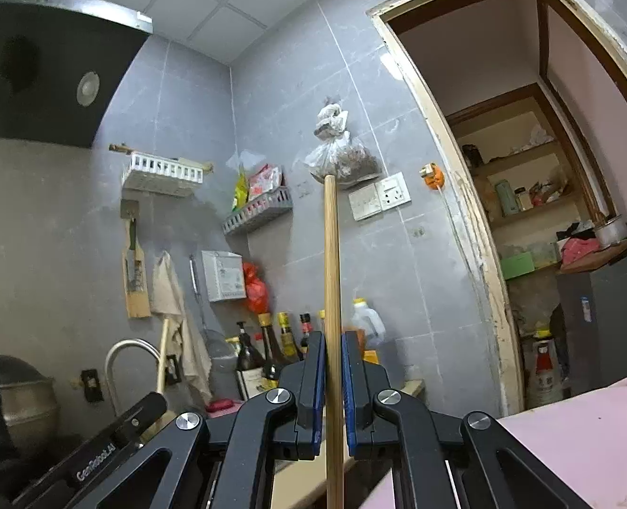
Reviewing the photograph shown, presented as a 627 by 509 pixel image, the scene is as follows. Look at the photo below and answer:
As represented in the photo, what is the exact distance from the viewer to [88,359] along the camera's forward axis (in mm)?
531

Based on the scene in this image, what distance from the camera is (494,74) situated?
4.998ft

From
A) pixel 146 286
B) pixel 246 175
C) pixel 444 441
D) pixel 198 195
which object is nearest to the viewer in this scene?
pixel 444 441

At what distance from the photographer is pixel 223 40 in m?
1.14

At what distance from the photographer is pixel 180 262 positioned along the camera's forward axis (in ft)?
2.78

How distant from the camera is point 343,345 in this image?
0.11 metres

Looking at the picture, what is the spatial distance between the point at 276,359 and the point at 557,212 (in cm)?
191.4

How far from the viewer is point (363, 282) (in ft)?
2.63

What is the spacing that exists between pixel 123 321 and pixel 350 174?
2.393ft

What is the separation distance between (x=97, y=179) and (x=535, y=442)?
3.672 ft

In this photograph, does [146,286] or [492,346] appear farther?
[146,286]

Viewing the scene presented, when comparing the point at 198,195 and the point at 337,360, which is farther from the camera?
the point at 198,195

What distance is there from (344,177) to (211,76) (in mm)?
986

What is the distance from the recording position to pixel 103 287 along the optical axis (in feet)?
2.05

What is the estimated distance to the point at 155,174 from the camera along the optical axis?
731 mm

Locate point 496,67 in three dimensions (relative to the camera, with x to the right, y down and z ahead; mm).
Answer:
(1309, -1396, 1486)

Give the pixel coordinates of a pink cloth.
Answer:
(617, 431)

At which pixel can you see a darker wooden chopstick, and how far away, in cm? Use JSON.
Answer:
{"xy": [331, 256], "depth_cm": 15.1}

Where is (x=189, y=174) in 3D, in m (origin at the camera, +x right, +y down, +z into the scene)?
(-0.384, -0.247, 0.819)
